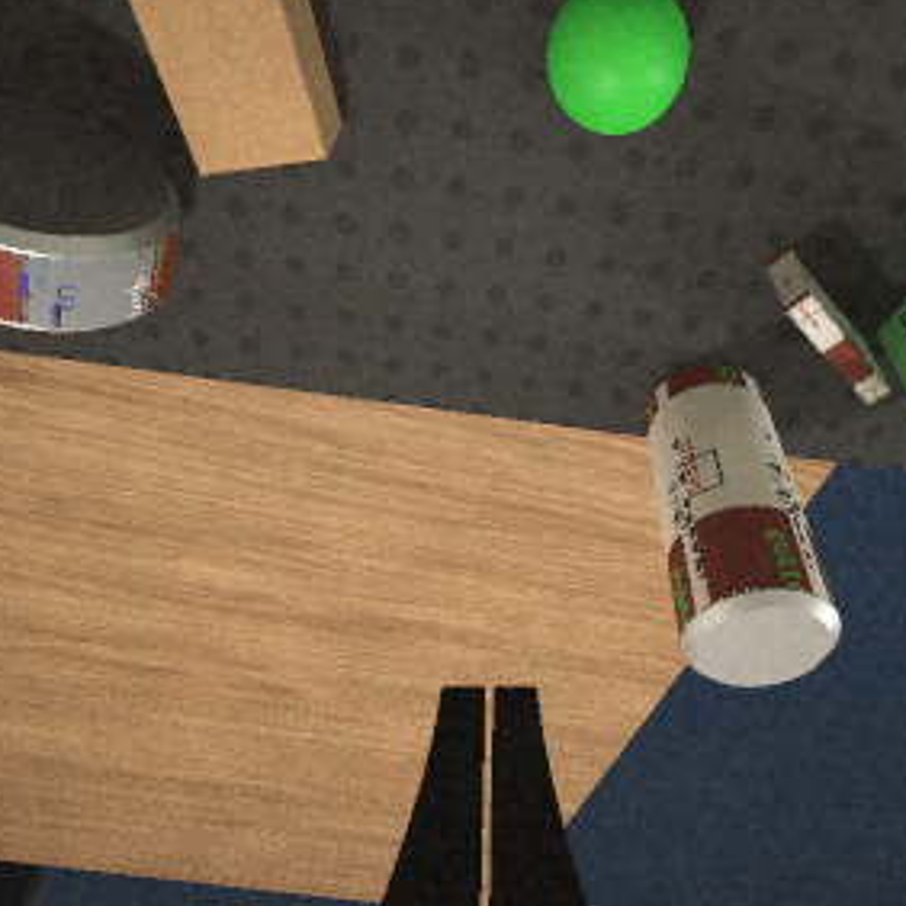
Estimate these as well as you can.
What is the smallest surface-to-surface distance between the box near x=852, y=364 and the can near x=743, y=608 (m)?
0.033
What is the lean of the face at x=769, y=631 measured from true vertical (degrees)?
90
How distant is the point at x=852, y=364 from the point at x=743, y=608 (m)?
0.112
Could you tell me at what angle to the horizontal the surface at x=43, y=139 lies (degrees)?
90
